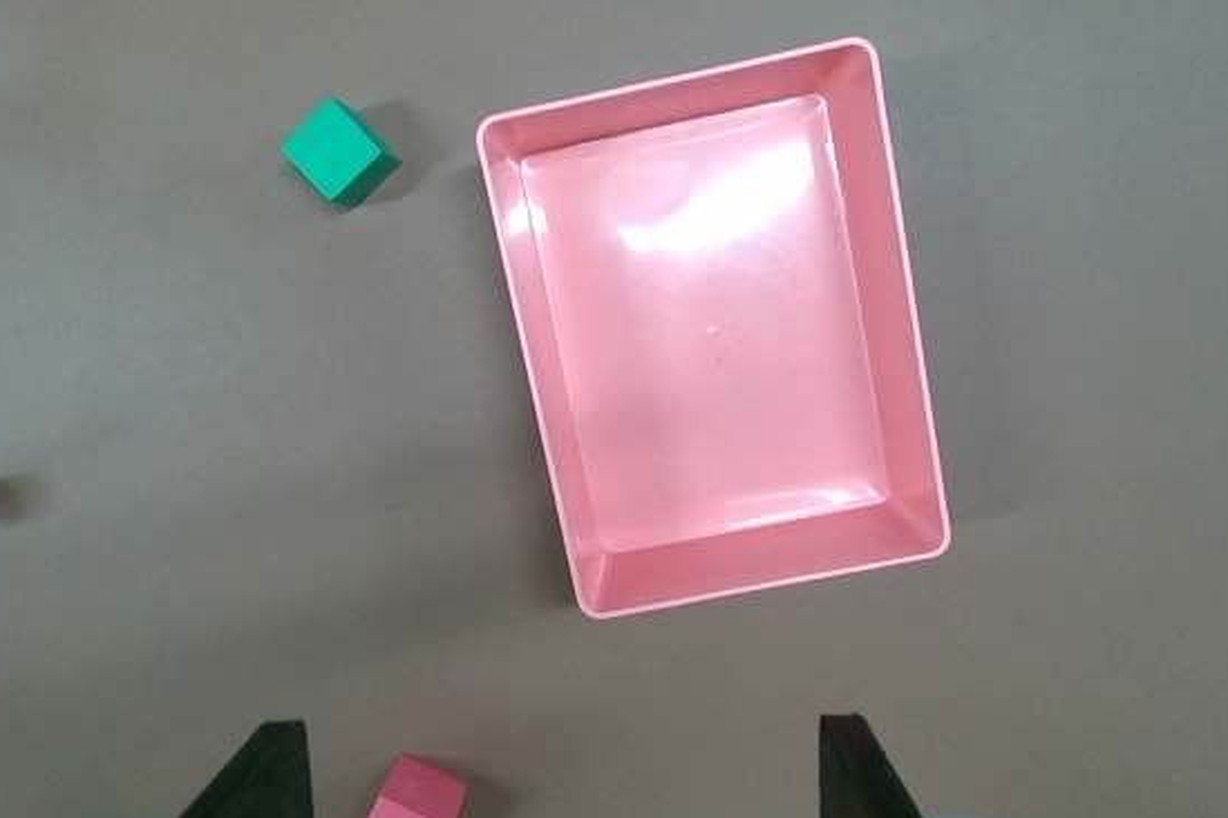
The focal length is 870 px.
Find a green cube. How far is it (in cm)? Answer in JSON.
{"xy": [345, 159], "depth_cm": 56.6}
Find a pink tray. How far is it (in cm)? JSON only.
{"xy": [703, 242], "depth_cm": 61.5}
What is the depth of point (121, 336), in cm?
64.1
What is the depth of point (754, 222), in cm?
61.1
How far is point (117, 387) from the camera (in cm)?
64.7
